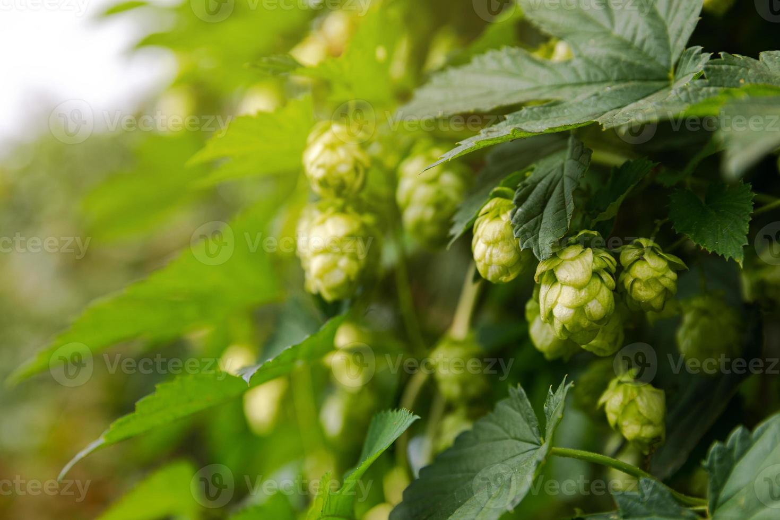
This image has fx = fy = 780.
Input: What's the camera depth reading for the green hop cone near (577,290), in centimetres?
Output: 21.1
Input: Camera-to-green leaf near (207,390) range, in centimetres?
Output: 27.0
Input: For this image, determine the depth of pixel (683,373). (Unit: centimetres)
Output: 27.5
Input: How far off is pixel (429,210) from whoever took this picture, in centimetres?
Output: 29.3
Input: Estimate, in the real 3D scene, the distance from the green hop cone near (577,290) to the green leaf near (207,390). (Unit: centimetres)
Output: 13.4
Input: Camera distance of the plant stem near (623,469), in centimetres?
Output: 22.8
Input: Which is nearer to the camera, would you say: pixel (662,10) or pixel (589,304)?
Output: pixel (589,304)
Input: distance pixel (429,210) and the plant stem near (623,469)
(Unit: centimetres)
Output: 11.7
